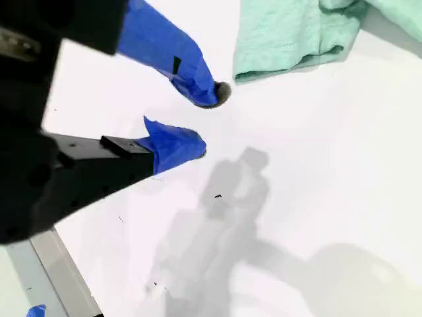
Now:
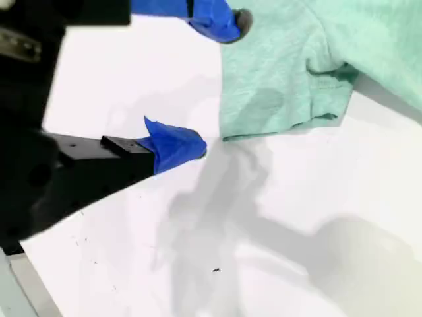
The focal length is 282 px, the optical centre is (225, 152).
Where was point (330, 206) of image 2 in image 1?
[333, 156]
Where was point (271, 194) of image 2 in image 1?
[280, 148]
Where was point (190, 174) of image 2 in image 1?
[206, 133]
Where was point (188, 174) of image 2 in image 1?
[205, 133]
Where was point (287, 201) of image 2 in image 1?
[294, 154]
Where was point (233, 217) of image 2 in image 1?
[242, 169]
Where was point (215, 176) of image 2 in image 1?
[229, 134]
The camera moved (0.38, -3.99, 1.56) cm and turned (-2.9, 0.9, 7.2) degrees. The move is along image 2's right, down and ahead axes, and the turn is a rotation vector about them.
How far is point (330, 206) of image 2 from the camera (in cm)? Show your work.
In image 1: (333, 156)
Lens distortion: small
Without the rotation = (333, 156) rotated by (2.9, -0.9, -7.2) degrees = (327, 129)
Disparity in y = 129 - 206 = -77 px
Pixels from centre = 129 - 152 = -23 px
Depth = (focal length * move down - pixels from centre * move ahead) / disparity = (282 * (-3.99) - (-23) * 1.56) / (-77) = (-1125.18 - (-35.88)) / (-77) = -1089.3 / (-77) = 14.1 cm
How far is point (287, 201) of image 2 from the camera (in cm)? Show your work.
In image 1: (294, 154)
Lens distortion: too large to triangulate
Estimated depth: about 14.7 cm
